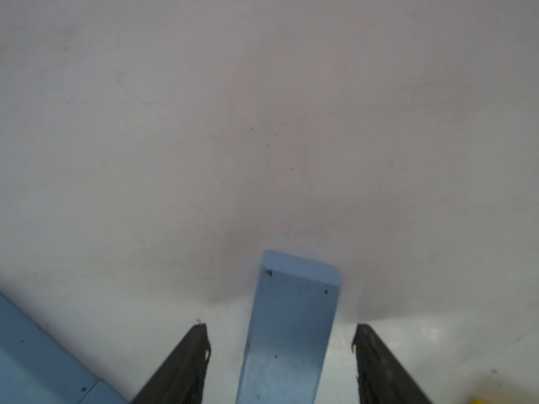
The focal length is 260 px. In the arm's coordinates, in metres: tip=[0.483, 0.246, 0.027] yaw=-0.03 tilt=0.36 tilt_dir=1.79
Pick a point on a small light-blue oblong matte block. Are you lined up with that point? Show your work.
Small light-blue oblong matte block: at (290, 334)
Going straight down, the gripper lands at: (280, 343)
Error right in the image ≈ 0.003 m
Error up in the image ≈ 0.005 m
Image right, in the arm's axes = (cos(yaw), sin(yaw)) = (cos(-0.03), sin(-0.03)) = (1.000, -0.030)
Image up, in the arm's axes = (-sin(yaw), cos(yaw)) = (0.030, 1.000)
Move = error right × image right + error up × image up = 0.003 × (1.000, -0.030) + 0.005 × (0.030, 1.000) = (0.003, 0.005) m
Target = tip + move = (0.483, 0.246) + (0.003, 0.005) = (0.486, 0.251) m
Distance to move = √(0.003² + 0.005²) = 0.006 m
Lined up (within 0.02 m)? 0.006 < 0.02, so yes
